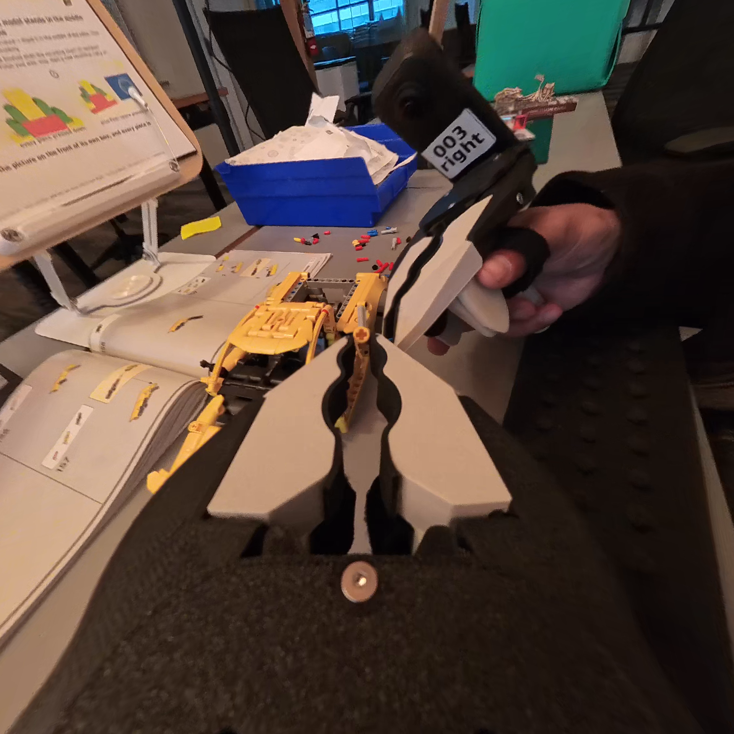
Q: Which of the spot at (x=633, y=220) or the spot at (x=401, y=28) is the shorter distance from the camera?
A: The spot at (x=633, y=220)
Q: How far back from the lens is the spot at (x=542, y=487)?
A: ~6.9cm
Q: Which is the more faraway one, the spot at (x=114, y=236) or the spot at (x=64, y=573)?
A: The spot at (x=114, y=236)
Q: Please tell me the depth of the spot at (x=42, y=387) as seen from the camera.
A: ~29.8cm
